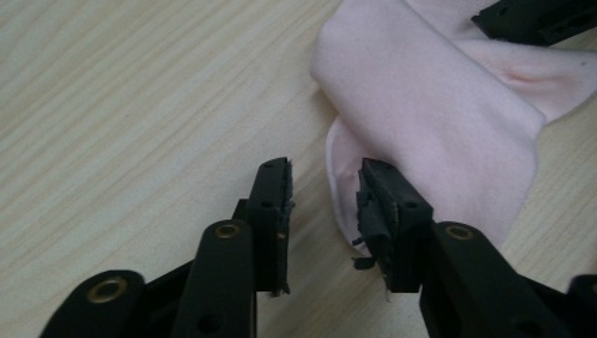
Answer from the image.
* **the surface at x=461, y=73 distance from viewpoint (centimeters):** 9.3
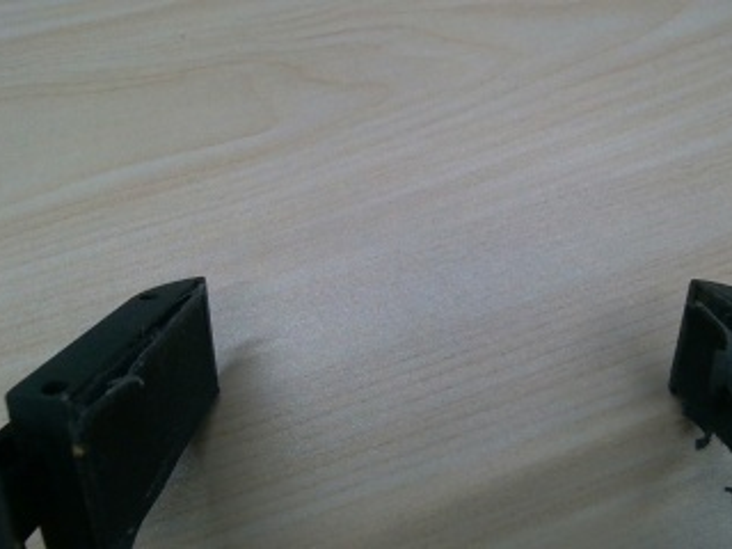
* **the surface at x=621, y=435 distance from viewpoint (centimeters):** 9.2
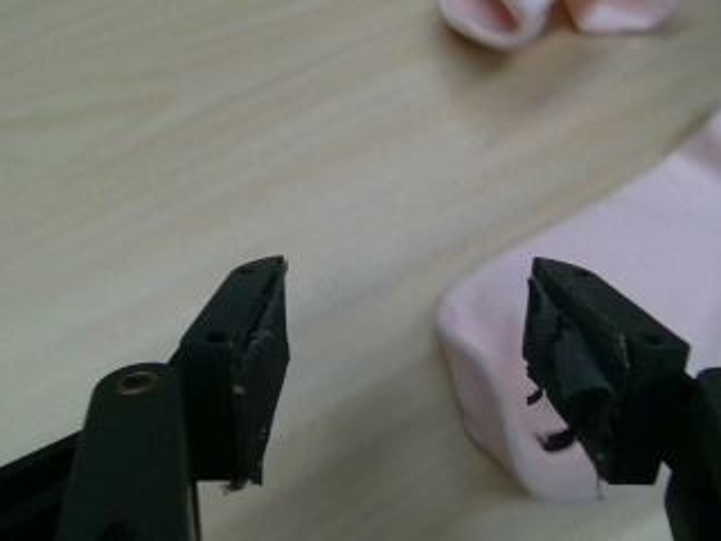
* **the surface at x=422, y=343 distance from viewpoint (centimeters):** 14.6
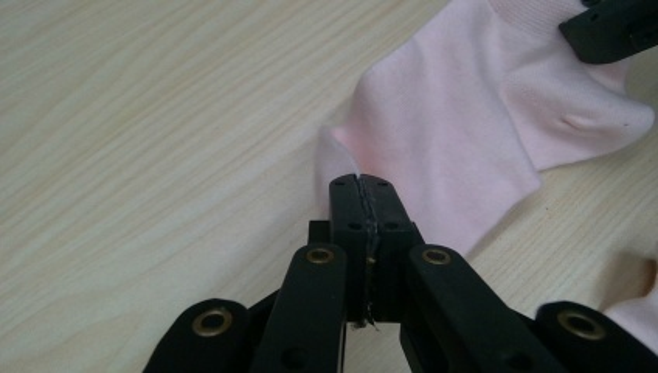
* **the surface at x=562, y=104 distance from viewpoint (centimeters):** 12.4
